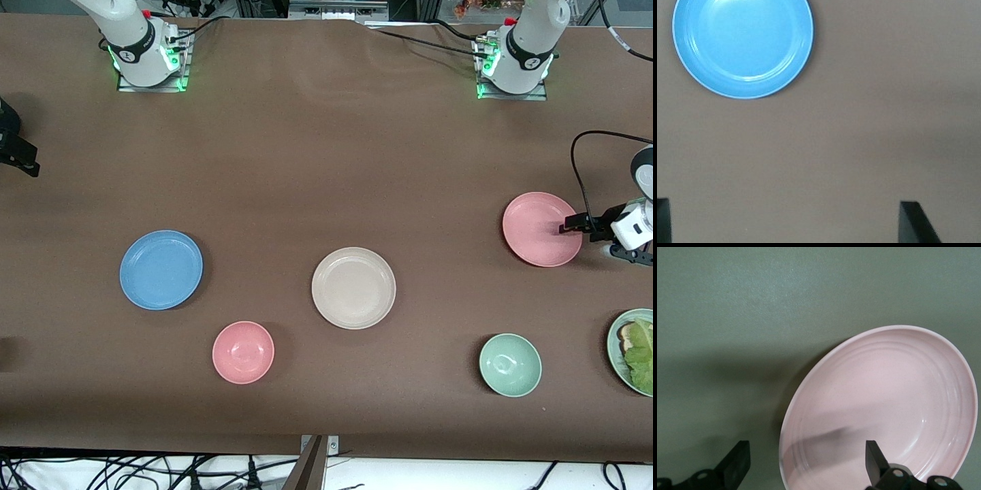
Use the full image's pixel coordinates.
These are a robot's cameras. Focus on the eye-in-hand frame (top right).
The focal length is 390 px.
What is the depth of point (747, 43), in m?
0.568
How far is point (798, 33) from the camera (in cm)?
56.2
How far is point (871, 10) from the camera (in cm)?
56.9
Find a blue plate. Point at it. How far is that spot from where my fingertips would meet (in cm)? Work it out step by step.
Where the fingertips would meet: at (788, 210), depth ≈ 16.4 cm
Blue plate: at (743, 27), depth ≈ 56.5 cm
Ahead = object depth − fingertip depth = 56.5 − 16.4 = 40.1 cm
Right of the fingertips ≈ -9.1 cm
Down from the fingertips ≈ -12.0 cm
Total distance = √(ahead² + right² + down²) = √(40.1² + (-9.1)² + (-12.0)²) = 42.8 cm
